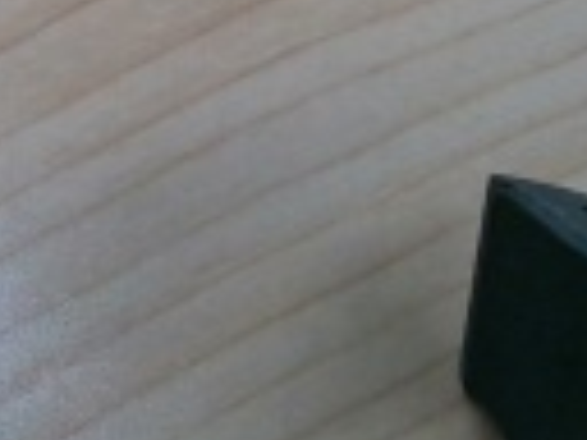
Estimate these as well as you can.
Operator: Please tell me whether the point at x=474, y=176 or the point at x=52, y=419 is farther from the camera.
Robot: The point at x=474, y=176
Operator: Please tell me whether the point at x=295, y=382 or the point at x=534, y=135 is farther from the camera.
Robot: The point at x=534, y=135
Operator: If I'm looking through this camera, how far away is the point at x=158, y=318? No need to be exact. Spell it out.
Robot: Four inches
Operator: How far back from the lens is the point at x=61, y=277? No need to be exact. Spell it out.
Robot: Four inches
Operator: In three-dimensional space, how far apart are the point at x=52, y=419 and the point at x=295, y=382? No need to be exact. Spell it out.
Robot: One inch
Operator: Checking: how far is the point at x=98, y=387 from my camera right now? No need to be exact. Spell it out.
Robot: Four inches
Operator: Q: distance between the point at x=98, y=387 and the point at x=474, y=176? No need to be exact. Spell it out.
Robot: Two inches
